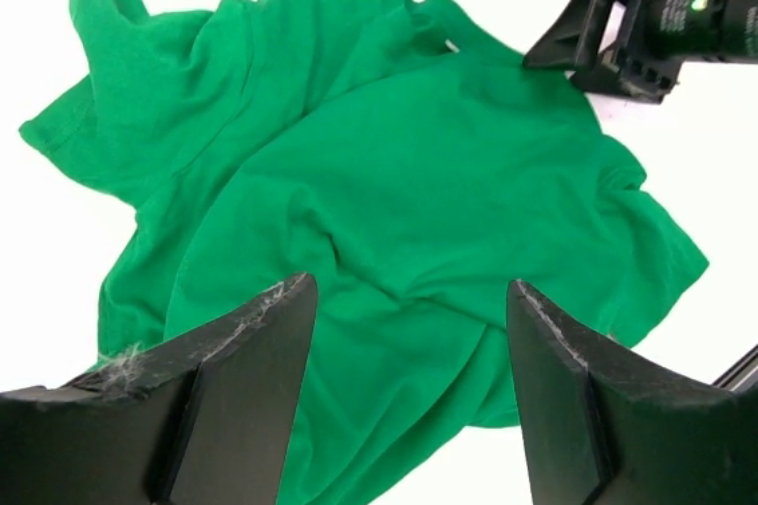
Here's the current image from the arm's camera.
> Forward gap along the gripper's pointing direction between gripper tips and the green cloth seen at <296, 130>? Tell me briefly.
That'd be 177 mm.
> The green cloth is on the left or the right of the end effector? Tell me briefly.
Left, as far as I can tell.
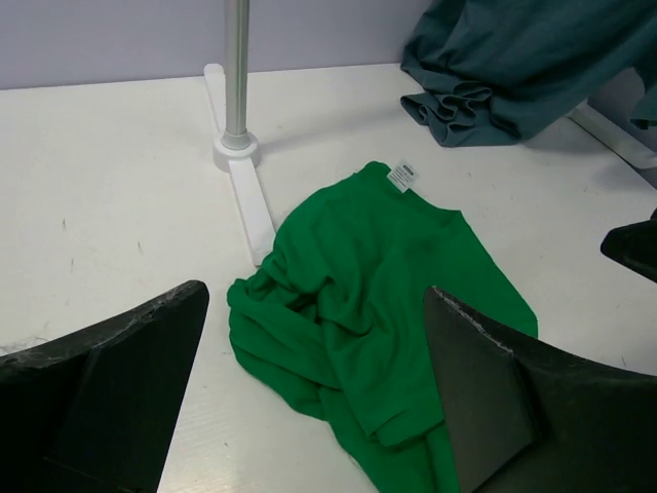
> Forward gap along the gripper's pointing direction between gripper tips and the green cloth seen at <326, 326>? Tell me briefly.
That'd be 91 mm.
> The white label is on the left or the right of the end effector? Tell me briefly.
Right, as far as I can tell.
